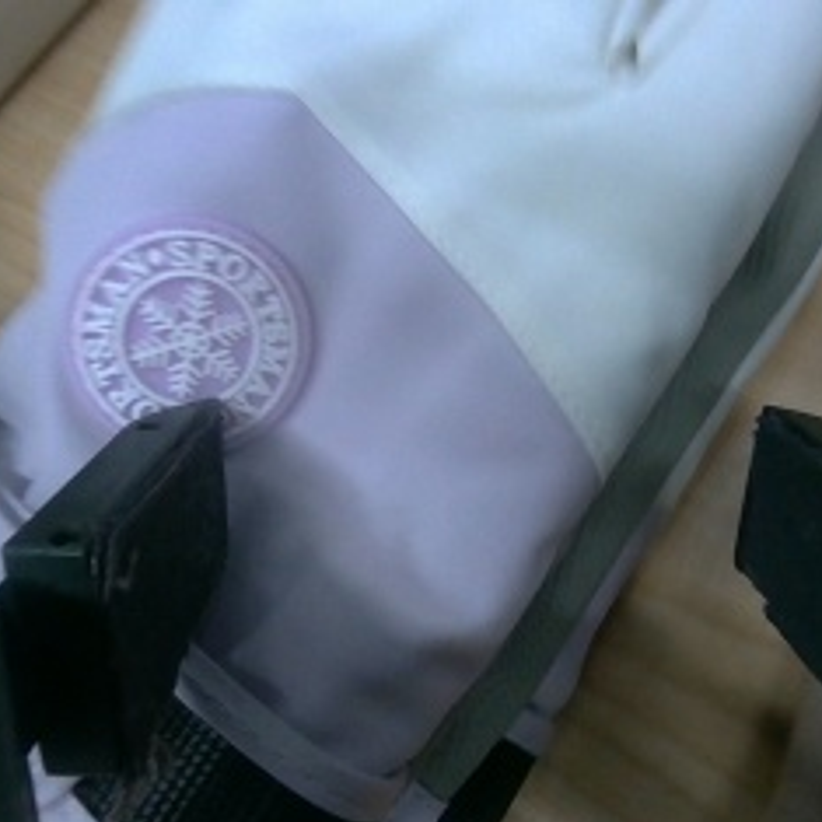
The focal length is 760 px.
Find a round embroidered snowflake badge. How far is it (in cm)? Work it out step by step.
Position in the image: (190, 334)
Edge pixels: (76, 317), (306, 338)
Size in the image = √((306 - 76)² + (338 - 317)²) = 231 px
Actual size ≈ 3.1 cm
Distance from the camera = focal length × actual size / size in the image = 760 × 3.1 / 231 = 10.2 cm
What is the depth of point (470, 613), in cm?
10.5
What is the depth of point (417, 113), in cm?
11.5
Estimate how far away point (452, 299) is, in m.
0.110
